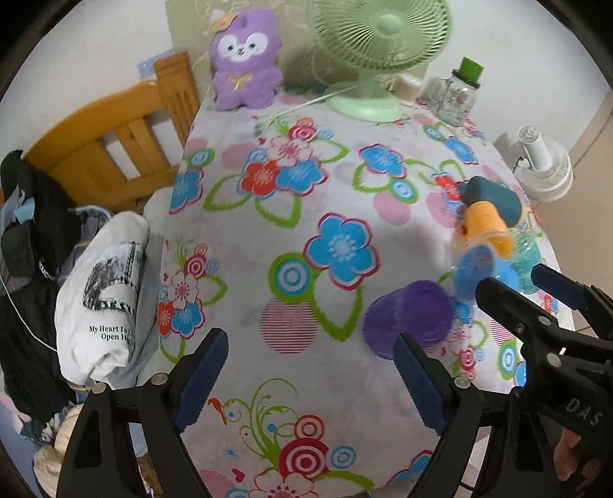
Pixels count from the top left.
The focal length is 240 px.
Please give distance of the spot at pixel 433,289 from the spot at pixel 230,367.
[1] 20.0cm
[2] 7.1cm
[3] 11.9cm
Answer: 1
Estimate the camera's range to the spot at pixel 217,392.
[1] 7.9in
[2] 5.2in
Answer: 1
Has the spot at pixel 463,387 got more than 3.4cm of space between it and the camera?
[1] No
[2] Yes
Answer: 2
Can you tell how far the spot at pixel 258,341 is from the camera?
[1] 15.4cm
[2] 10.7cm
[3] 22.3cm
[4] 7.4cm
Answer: 3
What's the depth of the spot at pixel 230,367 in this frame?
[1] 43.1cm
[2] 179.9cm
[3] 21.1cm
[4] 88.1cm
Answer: 3
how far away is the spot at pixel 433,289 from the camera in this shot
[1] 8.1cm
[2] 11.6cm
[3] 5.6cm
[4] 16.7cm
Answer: 4
